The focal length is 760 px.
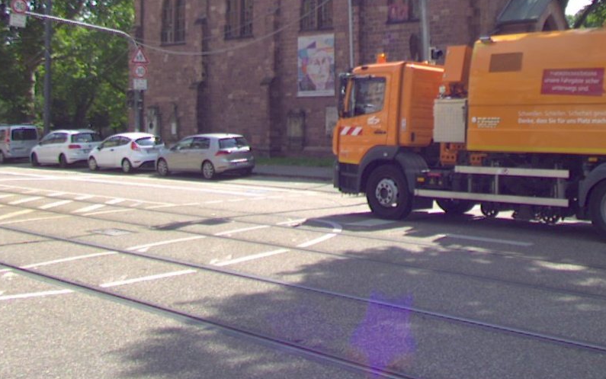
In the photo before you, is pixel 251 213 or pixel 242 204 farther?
pixel 242 204

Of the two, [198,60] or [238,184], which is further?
[198,60]

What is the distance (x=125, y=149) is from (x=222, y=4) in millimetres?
9777

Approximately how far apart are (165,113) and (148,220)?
2665cm

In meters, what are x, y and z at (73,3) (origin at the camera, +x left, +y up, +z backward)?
(16.90, 13.40, -56.65)

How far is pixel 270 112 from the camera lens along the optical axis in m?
33.1

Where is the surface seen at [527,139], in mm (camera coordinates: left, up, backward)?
(-3296, 713, -10932)

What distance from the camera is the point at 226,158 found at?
83.1 ft

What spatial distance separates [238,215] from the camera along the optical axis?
12.9m

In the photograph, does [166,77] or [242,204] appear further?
[166,77]

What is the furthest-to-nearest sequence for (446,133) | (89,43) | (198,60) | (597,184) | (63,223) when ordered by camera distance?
1. (89,43)
2. (198,60)
3. (446,133)
4. (63,223)
5. (597,184)

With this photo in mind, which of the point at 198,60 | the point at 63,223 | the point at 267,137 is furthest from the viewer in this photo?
the point at 198,60

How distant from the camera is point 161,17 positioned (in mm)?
38224

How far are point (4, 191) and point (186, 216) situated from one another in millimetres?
7417

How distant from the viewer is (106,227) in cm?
1131

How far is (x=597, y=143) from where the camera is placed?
10.2 meters

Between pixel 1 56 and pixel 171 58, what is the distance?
18699mm

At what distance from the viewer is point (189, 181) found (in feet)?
72.9

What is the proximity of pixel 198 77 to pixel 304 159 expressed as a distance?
8894 millimetres

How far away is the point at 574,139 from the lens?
34.6ft

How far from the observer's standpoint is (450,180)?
39.6ft

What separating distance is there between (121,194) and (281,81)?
17.1 metres

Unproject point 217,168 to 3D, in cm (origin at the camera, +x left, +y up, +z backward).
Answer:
(281, 70, -2566)
